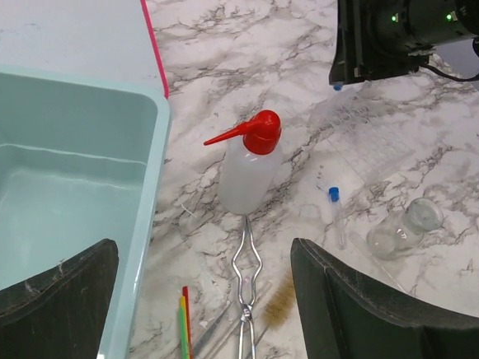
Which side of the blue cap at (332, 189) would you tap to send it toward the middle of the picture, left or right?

right

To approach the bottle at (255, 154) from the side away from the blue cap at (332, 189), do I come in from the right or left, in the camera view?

left

